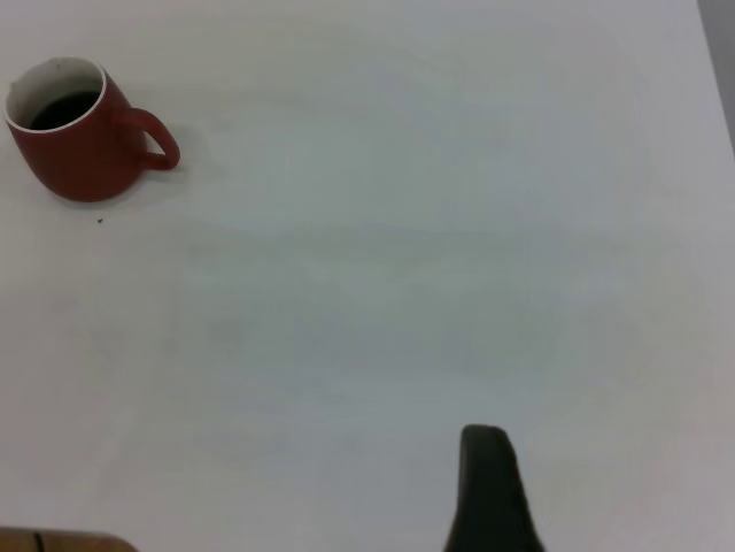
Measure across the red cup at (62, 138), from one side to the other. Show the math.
True size ≈ 8.8 cm
Edge pixels: (25, 159), (128, 103)
Size in the image = √((128 - 25)² + (159 - 103)²) = 117 px
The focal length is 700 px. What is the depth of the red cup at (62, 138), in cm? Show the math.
Distance from the camera = focal length × true size / size in the image = 700 × 8.8 / 117 = 52.6 cm
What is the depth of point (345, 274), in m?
0.54
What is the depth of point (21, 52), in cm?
65.9
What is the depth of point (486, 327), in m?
0.51
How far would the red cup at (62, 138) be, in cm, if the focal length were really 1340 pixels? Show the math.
Distance from the camera = focal length × true size / size in the image = 1340 × 8.8 / 117 = 100.8 cm
